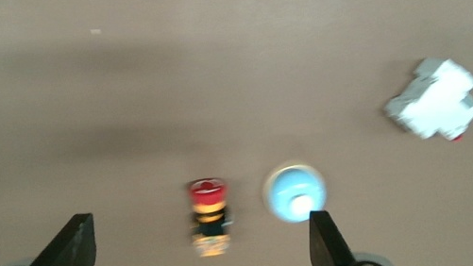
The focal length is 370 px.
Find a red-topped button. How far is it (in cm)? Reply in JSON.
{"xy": [208, 216], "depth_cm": 38.8}
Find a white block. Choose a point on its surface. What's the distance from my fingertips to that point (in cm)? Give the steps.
Where the fingertips would meet: at (201, 218), depth: about 16.4 cm
White block: at (433, 101), depth: about 37.8 cm
Ahead = object depth - fingertip depth = 37.8 - 16.4 = 21.4 cm
Right of the fingertips: about 22.7 cm
Down from the fingertips: about -4.3 cm
Distance = sqrt(ahead^2 + right^2 + down^2) = sqrt(21.4^2 + 22.7^2 + (-4.3)^2) = 31.5 cm
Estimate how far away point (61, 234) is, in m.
0.129
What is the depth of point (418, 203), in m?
0.431
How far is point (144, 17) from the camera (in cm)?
38.1
